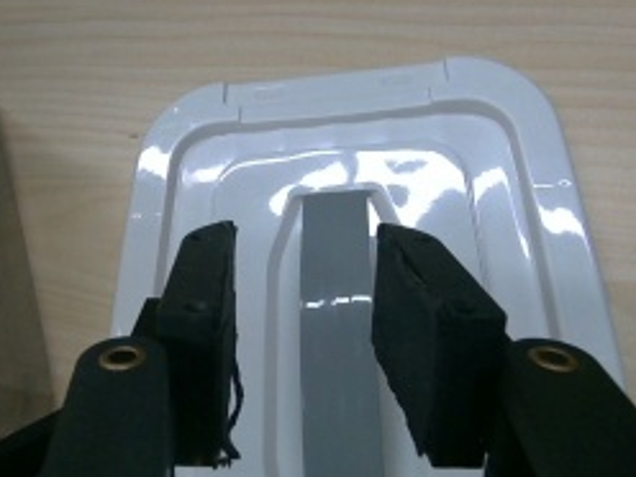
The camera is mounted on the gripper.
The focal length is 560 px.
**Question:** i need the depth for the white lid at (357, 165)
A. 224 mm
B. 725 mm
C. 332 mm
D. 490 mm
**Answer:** A

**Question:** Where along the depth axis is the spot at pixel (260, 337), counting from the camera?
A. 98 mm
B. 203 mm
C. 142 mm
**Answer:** B

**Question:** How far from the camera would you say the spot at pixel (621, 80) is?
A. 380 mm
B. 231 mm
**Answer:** B

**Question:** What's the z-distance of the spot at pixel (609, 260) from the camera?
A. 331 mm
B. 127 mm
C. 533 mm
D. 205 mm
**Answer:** D

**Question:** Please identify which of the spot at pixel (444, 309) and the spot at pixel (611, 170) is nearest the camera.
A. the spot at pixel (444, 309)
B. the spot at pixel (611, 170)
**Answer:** A

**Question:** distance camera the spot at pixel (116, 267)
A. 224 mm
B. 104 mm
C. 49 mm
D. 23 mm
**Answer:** A

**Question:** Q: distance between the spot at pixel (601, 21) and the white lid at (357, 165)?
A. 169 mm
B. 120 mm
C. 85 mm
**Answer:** B

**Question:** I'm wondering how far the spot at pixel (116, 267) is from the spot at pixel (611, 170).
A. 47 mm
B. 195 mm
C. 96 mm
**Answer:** B

